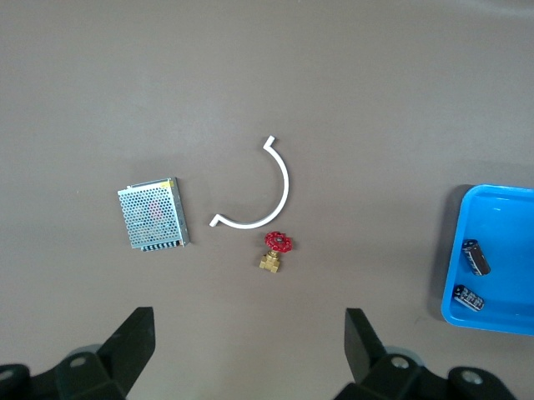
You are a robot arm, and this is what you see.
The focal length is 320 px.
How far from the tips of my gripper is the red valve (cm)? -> 41.9
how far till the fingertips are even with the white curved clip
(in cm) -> 43.1
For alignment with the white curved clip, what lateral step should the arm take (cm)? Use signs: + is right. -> -8.2
